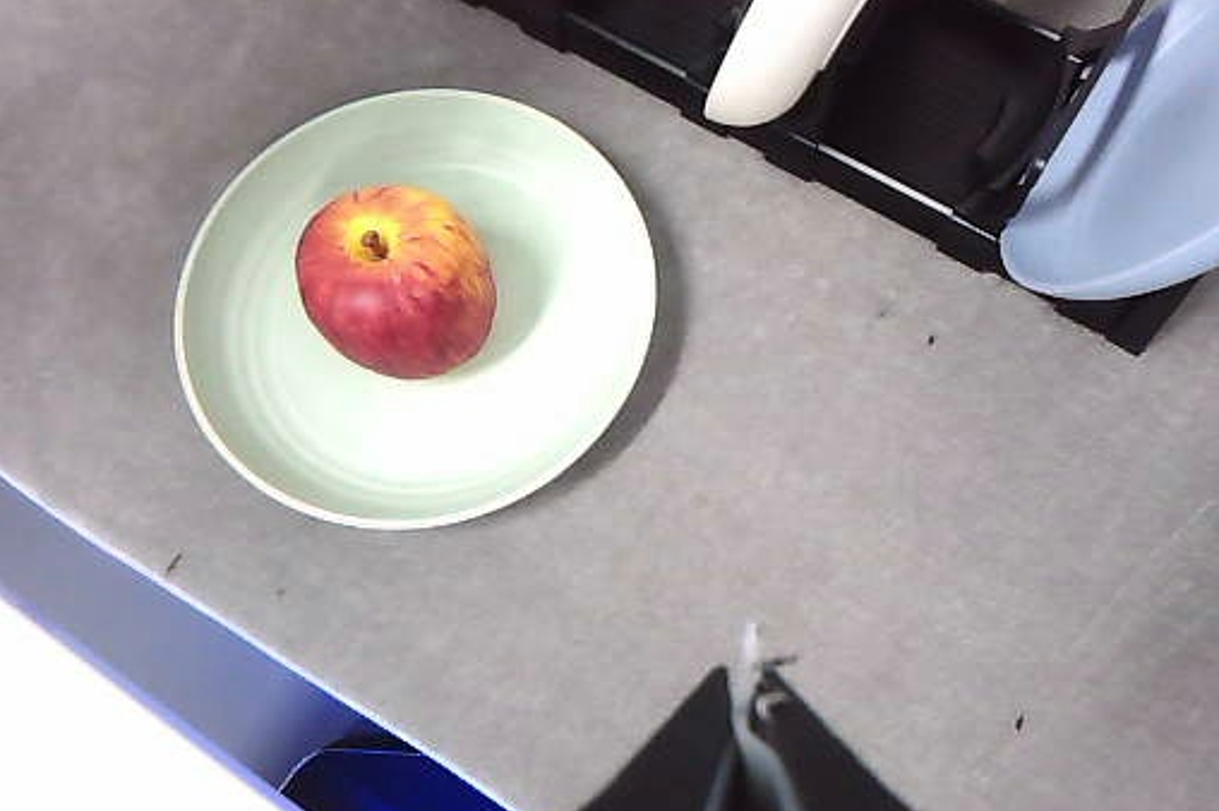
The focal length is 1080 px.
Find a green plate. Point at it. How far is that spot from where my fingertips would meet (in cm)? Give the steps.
Where the fingertips would meet: pixel (745, 694), depth ≈ 13.4 cm
Green plate: pixel (536, 406), depth ≈ 45.4 cm
Forward = object depth - fingertip depth = 45.4 - 13.4 = 32.0 cm
Right of the fingertips ≈ -8.8 cm
Down from the fingertips ≈ -5.9 cm
Total distance = √(forward² + right² + down²) = √(32.0² + (-8.8)² + (-5.9)²) = 33.7 cm
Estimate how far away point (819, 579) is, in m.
0.44
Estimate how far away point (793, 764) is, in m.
0.10
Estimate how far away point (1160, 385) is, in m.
0.46
